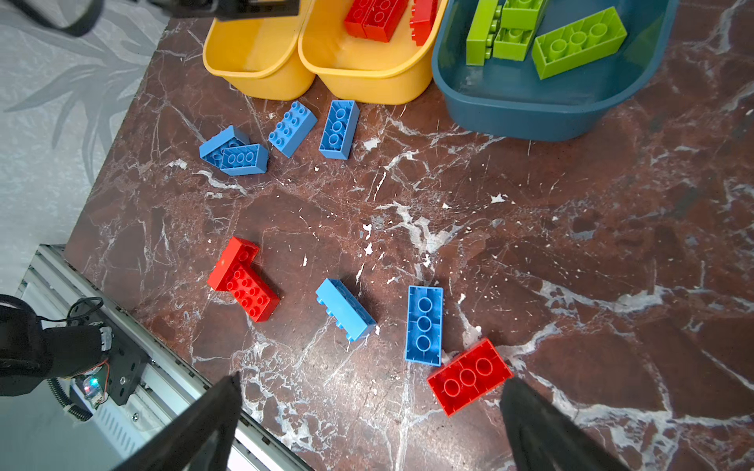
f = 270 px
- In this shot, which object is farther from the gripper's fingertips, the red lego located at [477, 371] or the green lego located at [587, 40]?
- the green lego
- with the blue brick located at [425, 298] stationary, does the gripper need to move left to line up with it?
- nope
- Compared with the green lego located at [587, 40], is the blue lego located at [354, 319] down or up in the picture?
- down
